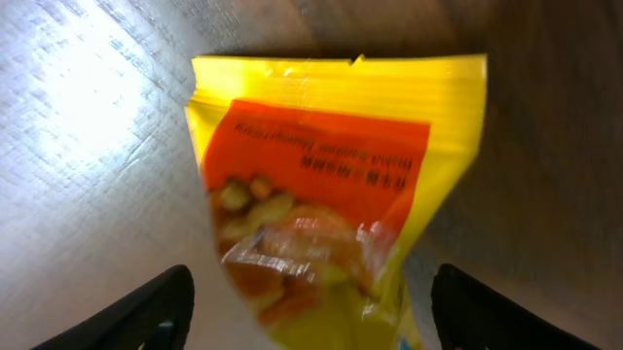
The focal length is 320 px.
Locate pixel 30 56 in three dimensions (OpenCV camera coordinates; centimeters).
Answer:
(-6.9, -2.9, 7.8)

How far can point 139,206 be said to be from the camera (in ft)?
0.331

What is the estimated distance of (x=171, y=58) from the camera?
0.079m

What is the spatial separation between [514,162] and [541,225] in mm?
30

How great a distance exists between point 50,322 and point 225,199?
0.124 m

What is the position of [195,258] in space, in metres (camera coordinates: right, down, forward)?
(-0.040, 0.030, 0.112)

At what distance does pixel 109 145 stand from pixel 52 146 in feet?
0.054

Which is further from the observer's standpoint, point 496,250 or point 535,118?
point 496,250

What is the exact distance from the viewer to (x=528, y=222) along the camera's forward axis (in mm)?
106

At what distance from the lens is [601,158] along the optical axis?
95 millimetres

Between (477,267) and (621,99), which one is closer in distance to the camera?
(621,99)

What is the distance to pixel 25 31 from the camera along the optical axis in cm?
7.5

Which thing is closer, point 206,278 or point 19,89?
point 19,89

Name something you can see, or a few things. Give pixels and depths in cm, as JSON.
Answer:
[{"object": "packet", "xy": [331, 194], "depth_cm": 5.6}]

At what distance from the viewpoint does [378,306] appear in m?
0.074

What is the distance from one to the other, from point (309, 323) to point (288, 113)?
4.8 centimetres

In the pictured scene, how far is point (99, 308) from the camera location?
12.5 cm

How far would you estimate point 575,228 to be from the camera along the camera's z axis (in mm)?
108
